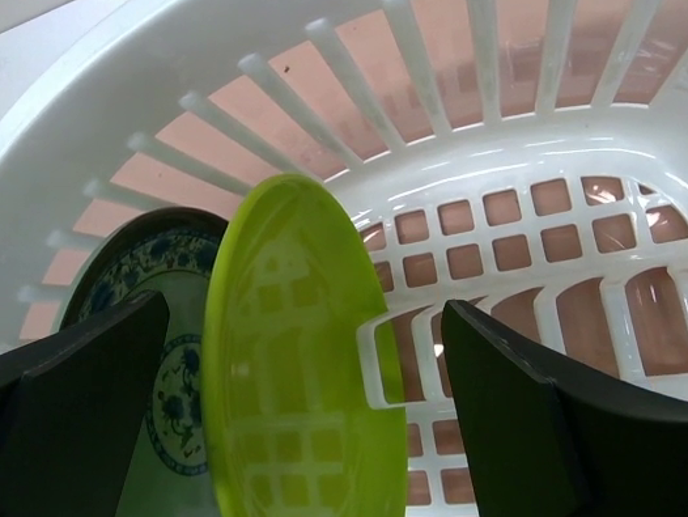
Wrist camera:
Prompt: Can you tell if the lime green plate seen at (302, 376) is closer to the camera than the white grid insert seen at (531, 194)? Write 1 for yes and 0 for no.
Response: 1

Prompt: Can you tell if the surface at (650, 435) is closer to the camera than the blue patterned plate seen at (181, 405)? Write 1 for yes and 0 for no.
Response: 1

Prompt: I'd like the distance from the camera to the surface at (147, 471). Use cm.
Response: The estimated depth of the surface at (147, 471) from the camera is 17.5 centimetres.

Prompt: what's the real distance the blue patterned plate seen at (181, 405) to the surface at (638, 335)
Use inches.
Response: As the crow flies, the blue patterned plate seen at (181, 405) to the surface at (638, 335) is 6.8 inches.

